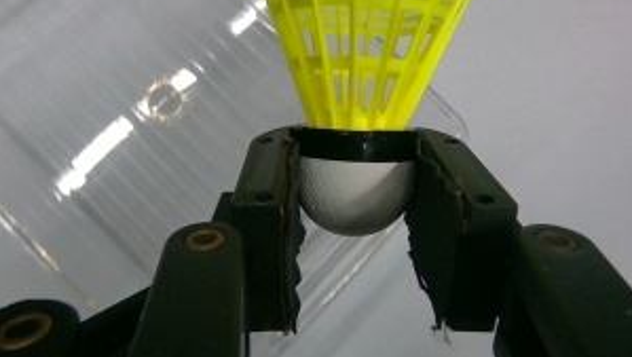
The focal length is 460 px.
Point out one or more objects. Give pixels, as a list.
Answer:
- clear plastic box (75, 98)

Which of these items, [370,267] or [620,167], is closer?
[370,267]

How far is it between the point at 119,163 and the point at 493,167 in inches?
8.52

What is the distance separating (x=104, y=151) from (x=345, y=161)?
203mm

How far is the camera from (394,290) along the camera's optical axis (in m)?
0.262

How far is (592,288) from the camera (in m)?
0.061

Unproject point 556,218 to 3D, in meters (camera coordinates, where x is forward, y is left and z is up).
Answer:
(0.276, -0.144, -0.024)

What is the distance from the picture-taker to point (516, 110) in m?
0.280

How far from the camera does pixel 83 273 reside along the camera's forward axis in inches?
9.68

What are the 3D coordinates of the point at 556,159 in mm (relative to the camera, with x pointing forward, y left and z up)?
(280, -147, 12)

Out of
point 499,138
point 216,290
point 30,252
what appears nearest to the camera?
point 216,290

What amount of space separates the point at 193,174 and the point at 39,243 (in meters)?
0.089

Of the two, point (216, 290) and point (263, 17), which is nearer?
point (216, 290)

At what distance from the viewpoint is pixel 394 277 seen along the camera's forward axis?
26.3 cm

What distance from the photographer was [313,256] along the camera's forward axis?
0.850 feet

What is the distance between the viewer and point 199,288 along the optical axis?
0.061 meters

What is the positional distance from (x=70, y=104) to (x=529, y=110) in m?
0.271

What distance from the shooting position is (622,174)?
0.931 feet
